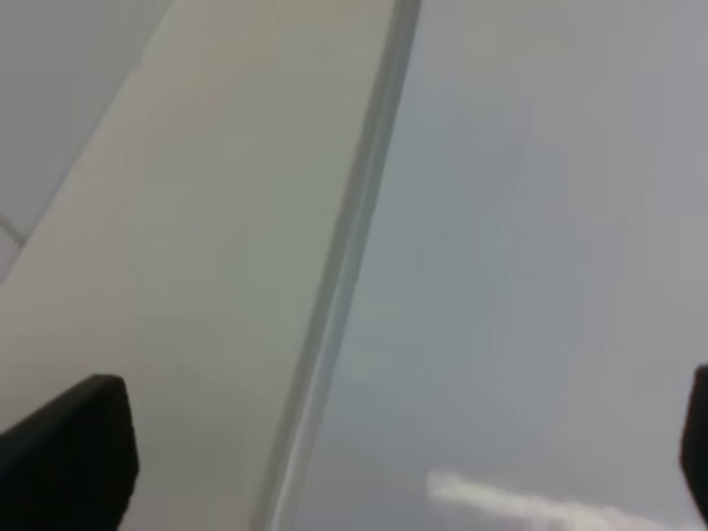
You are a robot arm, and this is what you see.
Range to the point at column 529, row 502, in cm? 38.4 centimetres
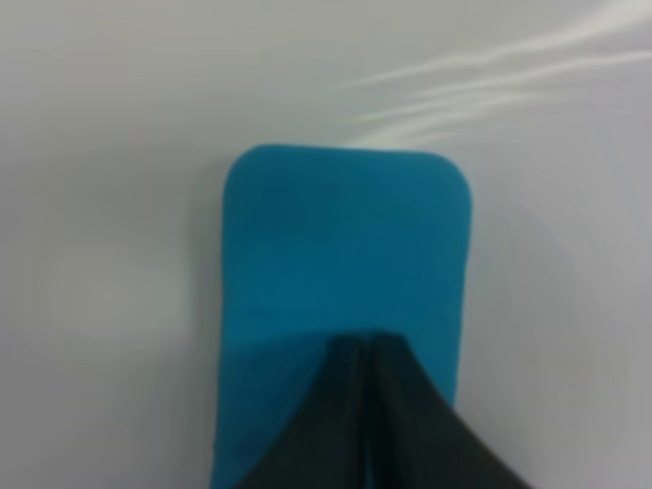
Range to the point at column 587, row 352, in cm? 12.4 centimetres
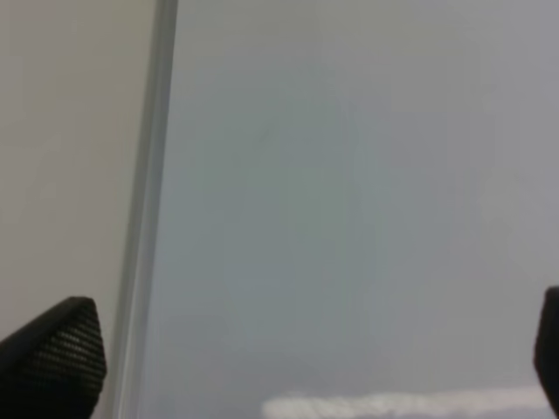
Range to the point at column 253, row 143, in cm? 45.7 centimetres
